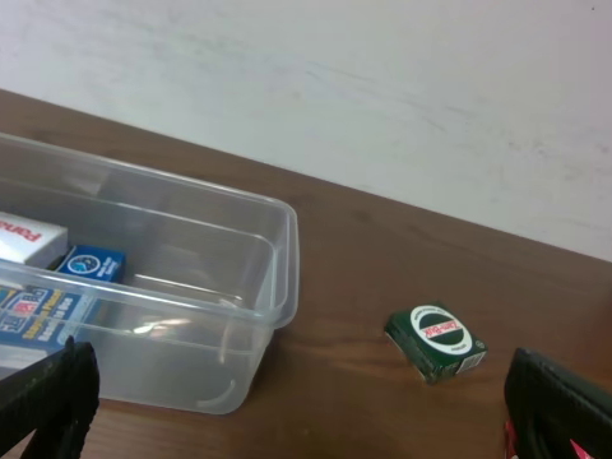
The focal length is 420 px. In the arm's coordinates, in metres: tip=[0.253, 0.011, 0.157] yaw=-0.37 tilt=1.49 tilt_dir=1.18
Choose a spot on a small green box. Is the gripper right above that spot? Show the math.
Small green box: pixel (445, 351)
Where the gripper would land: below the image
Gap right in the image ≈ 0.151 m
Gap up in the image ≈ 0.178 m
Image right, in the arm's axes = (cos(yaw), sin(yaw)) = (cos(-0.37), sin(-0.37)) = (0.932, -0.362)
Image up, in the arm's axes = (-sin(yaw), cos(yaw)) = (0.362, 0.932)
Move = gap right × image right + gap up × image up = 0.151 × (0.932, -0.362) + 0.178 × (0.362, 0.932) = (0.205, 0.111) m
Goal = tip + move = (0.253, 0.011) + (0.205, 0.111) = (0.458, 0.122) m
Distance to move = √(0.205² + 0.111²) = 0.233 m
Lined up (within 0.02 m)? 0.233 ≥ 0.02, so no
